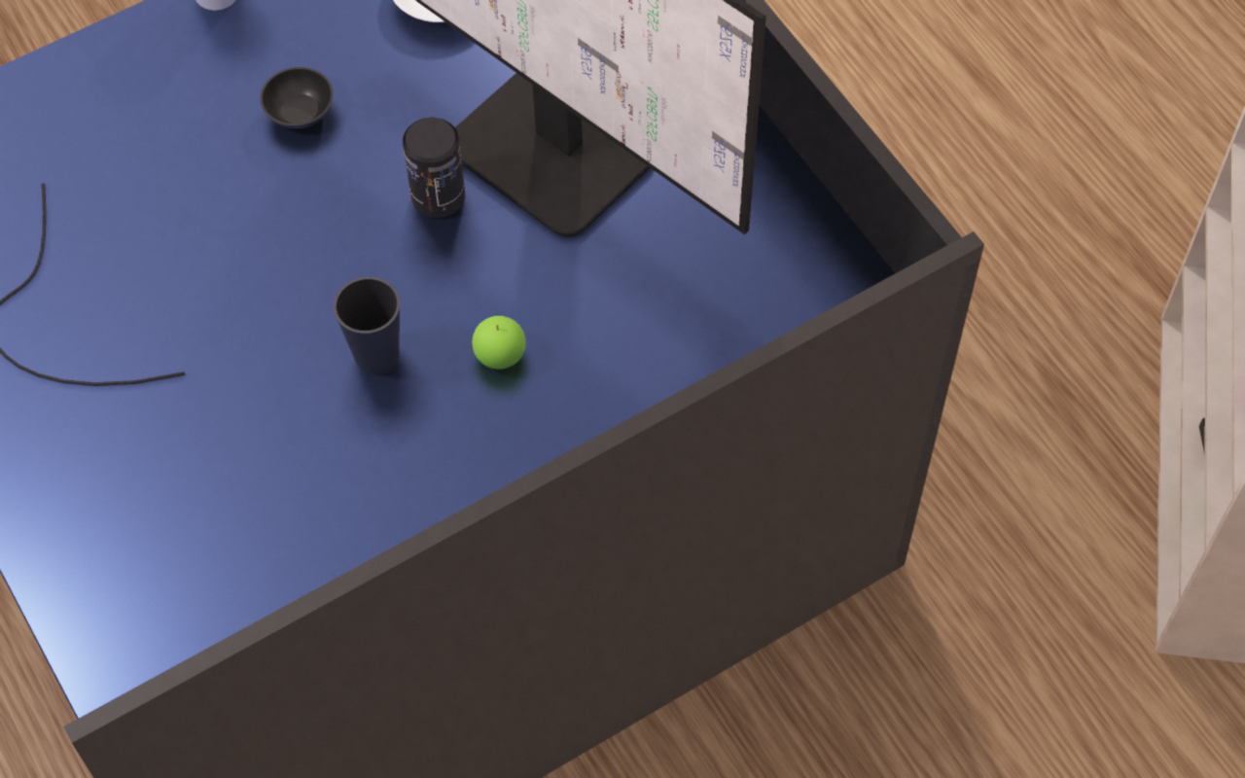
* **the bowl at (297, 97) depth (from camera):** 2.74 m
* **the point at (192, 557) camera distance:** 2.44 m
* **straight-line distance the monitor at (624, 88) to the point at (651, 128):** 0.06 m
